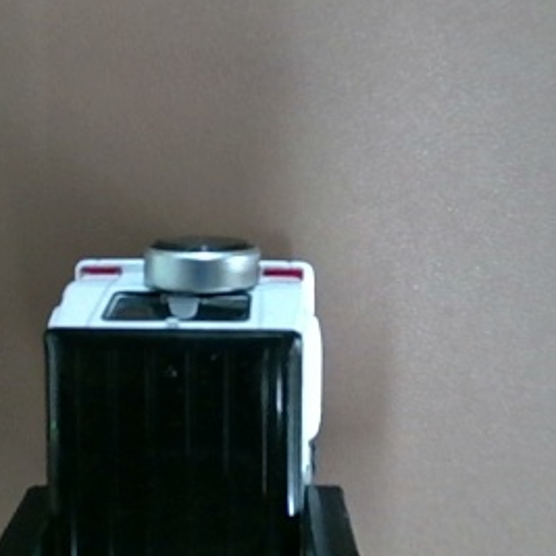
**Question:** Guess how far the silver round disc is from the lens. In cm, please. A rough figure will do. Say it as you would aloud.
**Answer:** Fourteen centimetres.

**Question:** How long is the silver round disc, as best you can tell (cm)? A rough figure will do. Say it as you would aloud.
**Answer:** Two centimetres.

